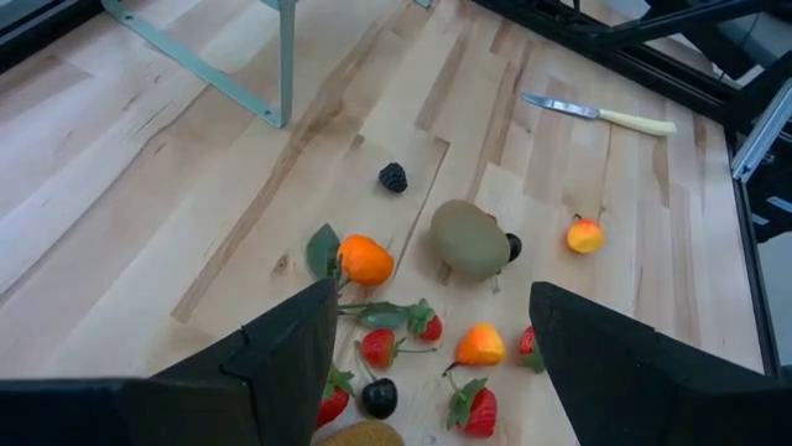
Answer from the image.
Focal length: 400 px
Prompt: Where in 3D space is the bumpy black berry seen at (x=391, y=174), relative to the camera? Use the camera axes x right, y down, z forward and give the answer in centimetres.
Response: (-0.7, -4.7, 35.6)

